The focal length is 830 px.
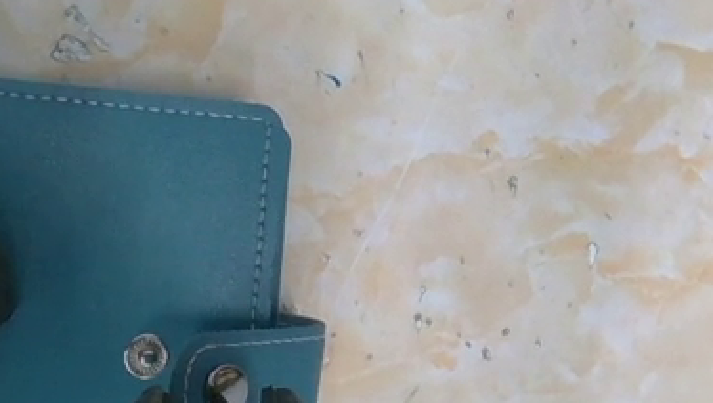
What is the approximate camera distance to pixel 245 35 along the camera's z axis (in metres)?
0.18

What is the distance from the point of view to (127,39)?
0.572 ft

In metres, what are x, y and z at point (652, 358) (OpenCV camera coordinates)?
(0.080, 0.043, 0.235)

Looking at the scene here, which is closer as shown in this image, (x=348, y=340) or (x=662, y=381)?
(x=348, y=340)

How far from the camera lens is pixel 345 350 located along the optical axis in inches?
7.72

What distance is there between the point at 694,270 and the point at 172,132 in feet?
0.50

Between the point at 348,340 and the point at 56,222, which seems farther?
the point at 348,340

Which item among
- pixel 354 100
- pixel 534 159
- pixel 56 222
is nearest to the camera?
pixel 56 222

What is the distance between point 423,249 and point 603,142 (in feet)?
0.19

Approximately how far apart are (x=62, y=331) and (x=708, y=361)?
179 millimetres

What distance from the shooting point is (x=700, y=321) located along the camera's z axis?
0.791 ft

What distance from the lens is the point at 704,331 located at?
0.793ft

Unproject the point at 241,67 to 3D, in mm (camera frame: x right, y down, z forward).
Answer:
(-26, -29, 185)

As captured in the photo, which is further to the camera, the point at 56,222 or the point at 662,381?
the point at 662,381

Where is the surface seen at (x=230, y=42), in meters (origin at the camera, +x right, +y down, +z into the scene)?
(-0.028, -0.035, 0.184)

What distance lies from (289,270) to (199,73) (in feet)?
0.16

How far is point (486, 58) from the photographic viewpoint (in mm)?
211

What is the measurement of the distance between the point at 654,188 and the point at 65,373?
0.526 ft

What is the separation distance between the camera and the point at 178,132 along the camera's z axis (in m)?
0.16

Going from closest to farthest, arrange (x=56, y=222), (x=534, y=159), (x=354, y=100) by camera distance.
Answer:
(x=56, y=222)
(x=354, y=100)
(x=534, y=159)

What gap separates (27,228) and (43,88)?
0.087ft

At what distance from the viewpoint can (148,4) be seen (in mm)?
176

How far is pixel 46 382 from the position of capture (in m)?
0.15
